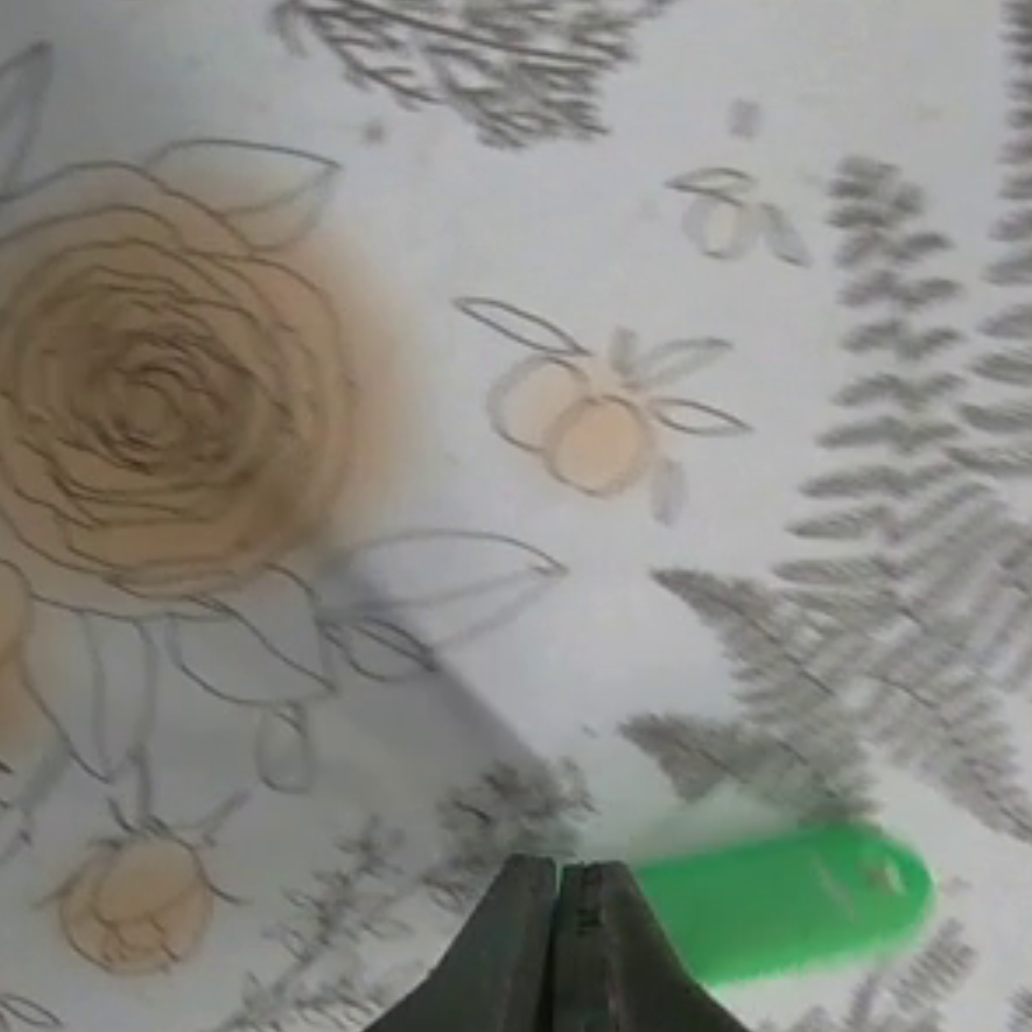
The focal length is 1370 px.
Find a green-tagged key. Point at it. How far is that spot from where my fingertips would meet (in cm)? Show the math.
Where the fingertips would meet: at (547, 888), depth ≈ 14.9 cm
Green-tagged key: at (820, 893), depth ≈ 17.1 cm
Ahead = object depth − fingertip depth = 17.1 − 14.9 = 2.2 cm
Right of the fingertips ≈ 3.4 cm
Down from the fingertips ≈ 0.3 cm
Straight-line distance = √(ahead² + right² + down²) = √(2.2² + 3.4² + 0.3²) = 4.1 cm
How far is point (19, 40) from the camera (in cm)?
10.9
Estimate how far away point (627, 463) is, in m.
0.14
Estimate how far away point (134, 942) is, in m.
0.15
